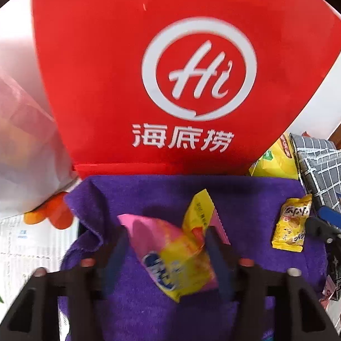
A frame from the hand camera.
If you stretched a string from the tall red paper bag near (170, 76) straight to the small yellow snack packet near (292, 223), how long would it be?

It's about 23.1 centimeters.

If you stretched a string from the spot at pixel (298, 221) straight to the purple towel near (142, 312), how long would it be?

It's about 22.5 centimeters.

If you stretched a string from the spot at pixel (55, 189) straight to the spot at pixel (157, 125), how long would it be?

It's about 15.0 centimeters.

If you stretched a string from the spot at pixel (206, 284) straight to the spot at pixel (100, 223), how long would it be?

It's about 11.9 centimeters.

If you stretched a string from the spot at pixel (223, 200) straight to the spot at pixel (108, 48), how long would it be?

It's about 20.9 centimeters.

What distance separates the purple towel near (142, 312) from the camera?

It's about 12.7 centimeters away.

